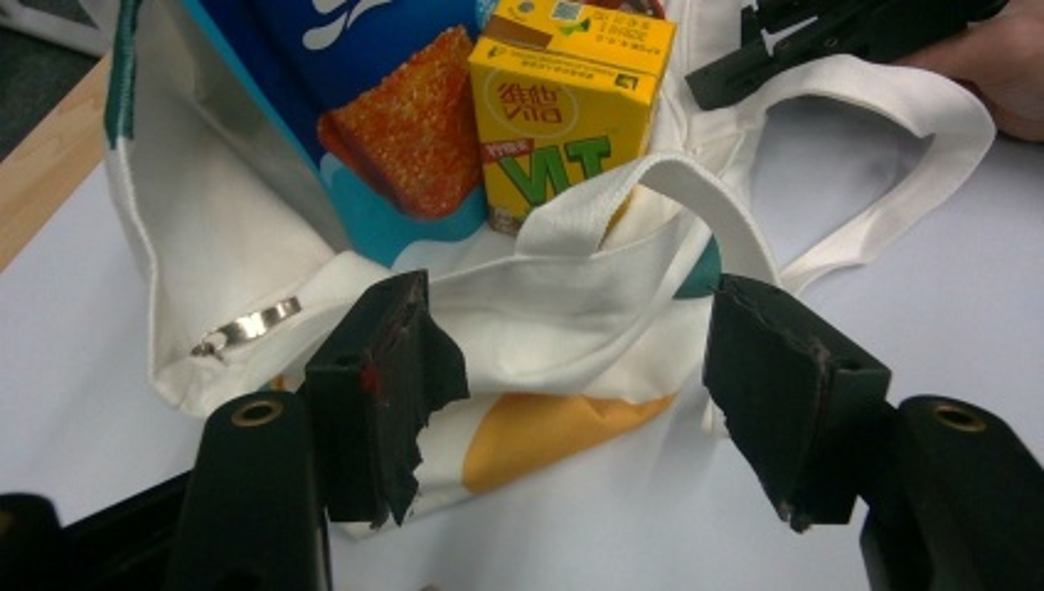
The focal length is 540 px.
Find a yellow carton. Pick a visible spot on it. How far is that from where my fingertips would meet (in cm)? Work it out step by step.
Where the fingertips would meet: pixel (567, 331), depth ≈ 11.4 cm
Yellow carton: pixel (567, 62), depth ≈ 17.6 cm
Ahead = object depth - fingertip depth = 17.6 - 11.4 = 6.2 cm
Right of the fingertips ≈ 0.5 cm
Down from the fingertips ≈ -8.5 cm
Straight-line distance = √(ahead² + right² + down²) = √(6.2² + 0.5² + (-8.5)²) = 10.5 cm
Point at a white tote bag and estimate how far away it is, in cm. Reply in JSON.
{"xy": [570, 323], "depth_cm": 17.9}
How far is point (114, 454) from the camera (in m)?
0.23
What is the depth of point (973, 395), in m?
0.23
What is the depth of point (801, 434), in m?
0.08
